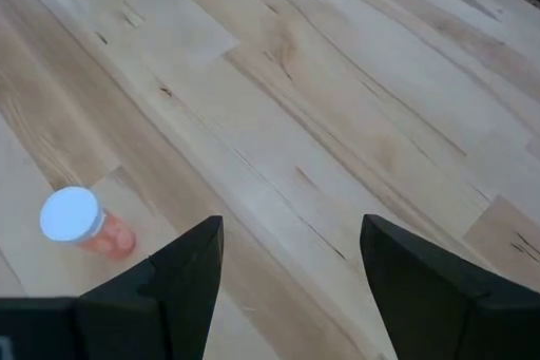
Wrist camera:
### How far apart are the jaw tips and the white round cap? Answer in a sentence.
The separation between the fingertips and the white round cap measures 107 mm.

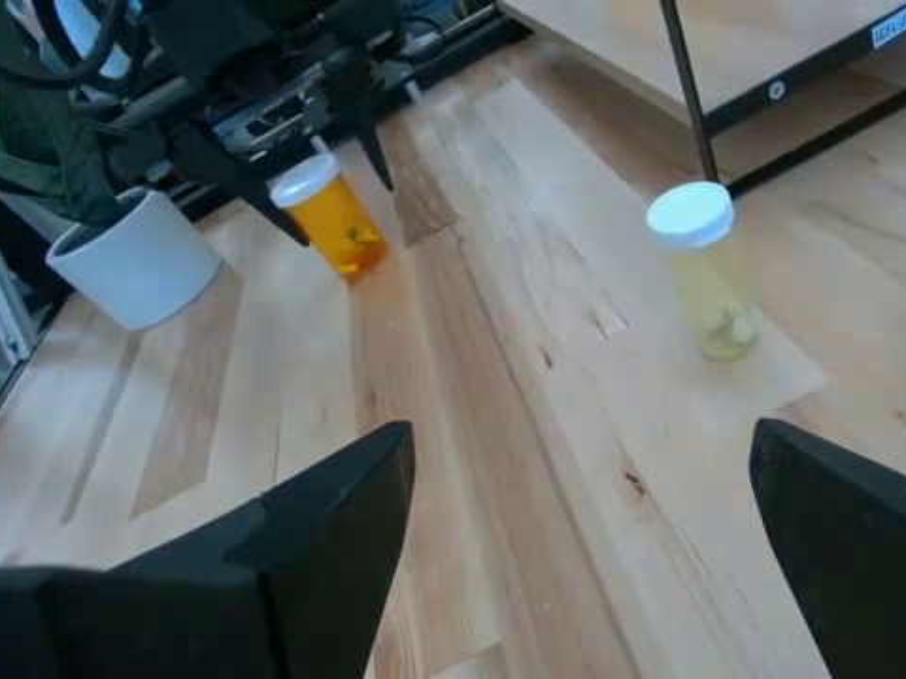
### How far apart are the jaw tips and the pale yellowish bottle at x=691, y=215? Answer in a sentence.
The separation between the fingertips and the pale yellowish bottle at x=691, y=215 measures 107 mm.

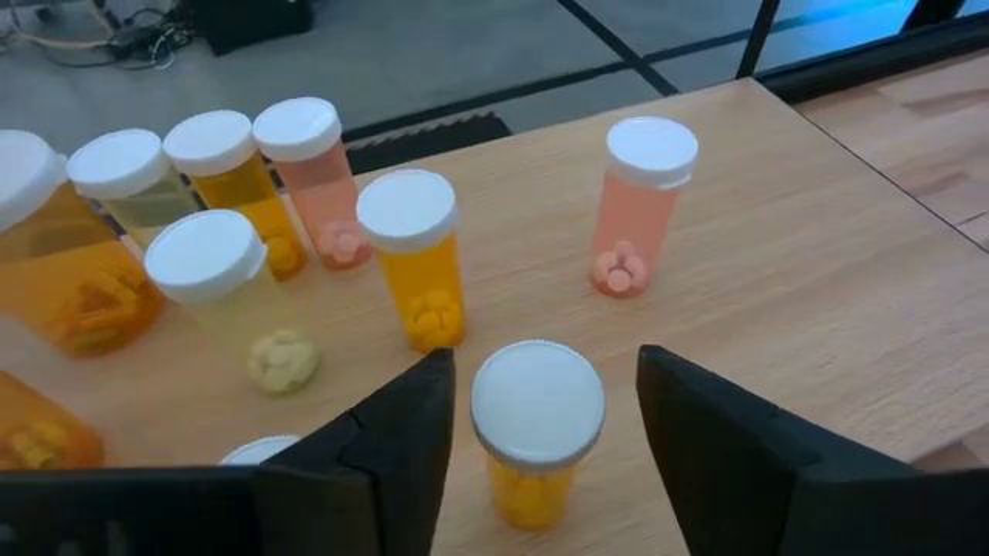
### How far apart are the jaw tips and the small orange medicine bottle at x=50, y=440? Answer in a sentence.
The separation between the fingertips and the small orange medicine bottle at x=50, y=440 measures 147 mm.

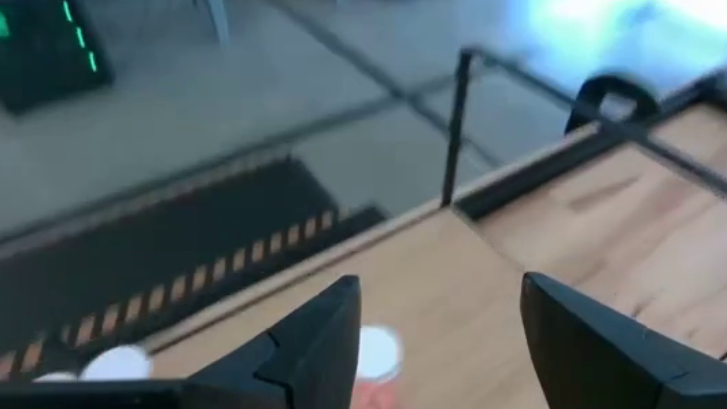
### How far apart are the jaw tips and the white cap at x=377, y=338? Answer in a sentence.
The separation between the fingertips and the white cap at x=377, y=338 measures 111 mm.

